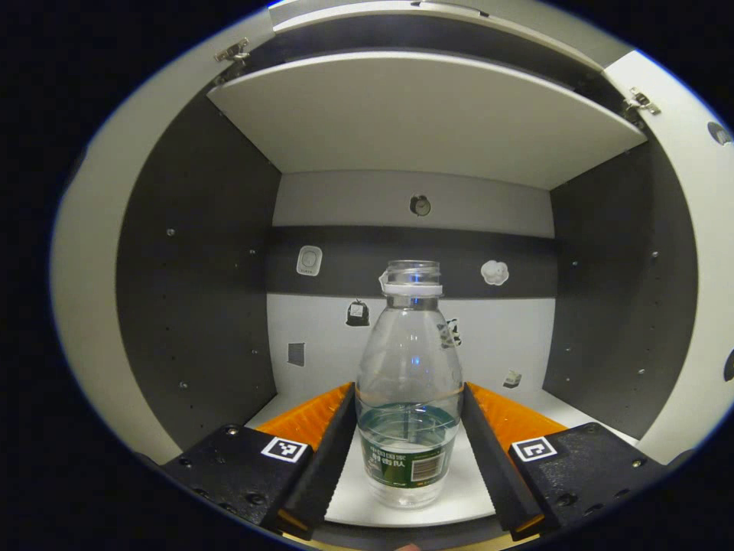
Operator: Do you think the point at x=278, y=193 or the point at x=420, y=418 is closer to the camera?
Robot: point at x=420, y=418
Operator: How far from the camera would you say the point at x=339, y=242 is? (in cm) Number only.
Robot: 37.1
Operator: Please report the distance between the lens and the point at x=237, y=193. (in cm) Number only.
Robot: 27.2
Operator: I want to know how far the point at x=296, y=214 is from the camera. (in cm) Number only.
Robot: 37.9
Operator: Can you tell if the point at x=507, y=145 is closer to the camera than the point at x=560, y=197?
Robot: yep
